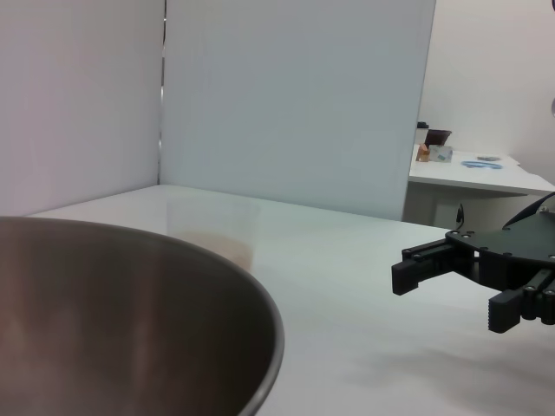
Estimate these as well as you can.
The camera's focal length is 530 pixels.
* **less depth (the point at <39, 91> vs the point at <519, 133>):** the point at <39, 91>
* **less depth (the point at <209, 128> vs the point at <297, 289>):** the point at <297, 289>
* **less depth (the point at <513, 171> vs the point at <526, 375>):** the point at <526, 375>
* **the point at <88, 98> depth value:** 69.1 cm
